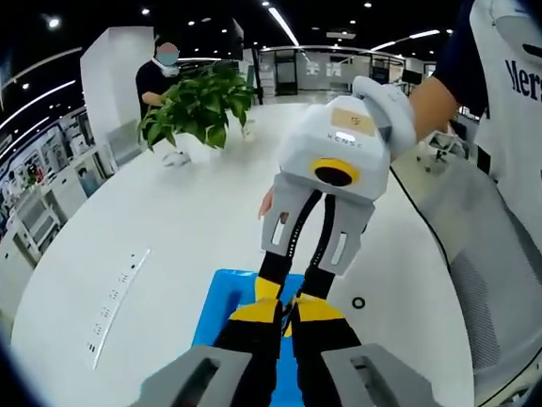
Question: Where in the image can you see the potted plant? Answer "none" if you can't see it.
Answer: (201, 106)

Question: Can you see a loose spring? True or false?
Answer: false

